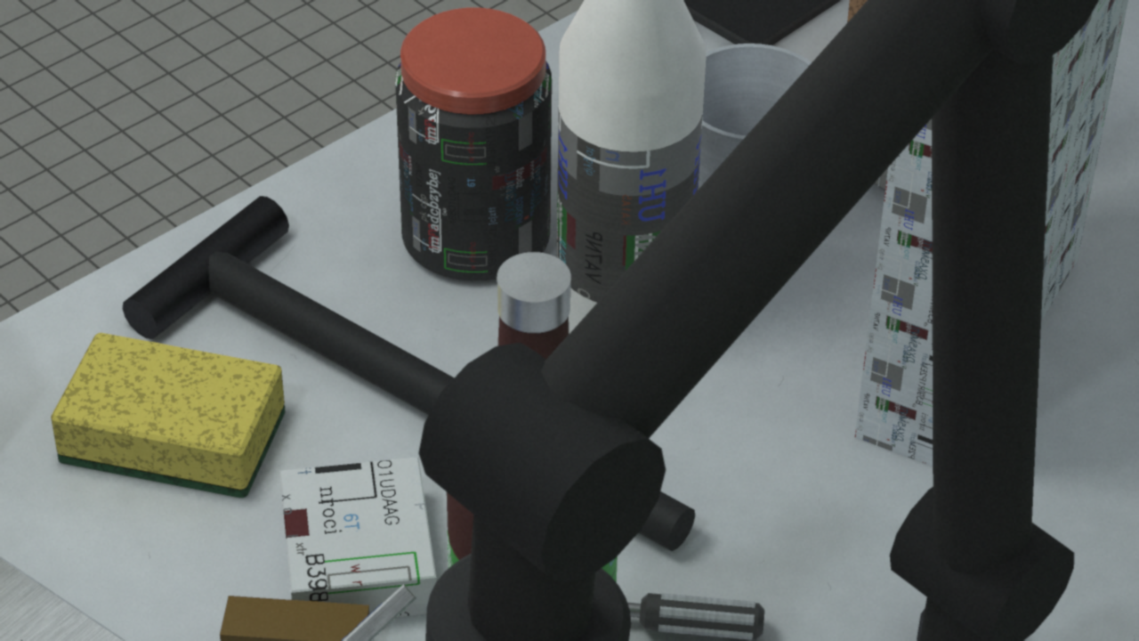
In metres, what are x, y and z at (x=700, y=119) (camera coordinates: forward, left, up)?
(1.391, -0.069, 0.105)

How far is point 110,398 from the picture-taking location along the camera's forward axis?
1.398 m

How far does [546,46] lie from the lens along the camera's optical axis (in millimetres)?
1678

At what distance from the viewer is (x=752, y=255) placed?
2.825 ft

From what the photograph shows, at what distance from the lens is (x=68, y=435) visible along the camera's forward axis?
4.570ft

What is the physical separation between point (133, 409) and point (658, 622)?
0.300m

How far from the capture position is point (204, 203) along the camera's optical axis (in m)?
2.625

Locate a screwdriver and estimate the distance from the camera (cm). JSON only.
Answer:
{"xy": [699, 616], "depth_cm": 131.8}

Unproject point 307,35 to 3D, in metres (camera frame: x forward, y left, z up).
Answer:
(2.824, 0.278, 0.303)

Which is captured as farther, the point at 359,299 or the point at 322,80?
the point at 322,80

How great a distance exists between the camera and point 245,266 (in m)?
1.488

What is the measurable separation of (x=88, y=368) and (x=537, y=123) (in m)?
0.276

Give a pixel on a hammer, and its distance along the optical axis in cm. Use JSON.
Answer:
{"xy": [313, 326], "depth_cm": 145.7}

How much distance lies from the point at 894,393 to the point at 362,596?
300 millimetres

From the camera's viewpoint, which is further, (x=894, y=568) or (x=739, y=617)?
(x=739, y=617)

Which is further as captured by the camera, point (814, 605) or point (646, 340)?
point (814, 605)

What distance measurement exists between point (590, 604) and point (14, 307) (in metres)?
1.697

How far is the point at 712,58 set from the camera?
5.059 feet

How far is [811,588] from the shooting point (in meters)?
1.355
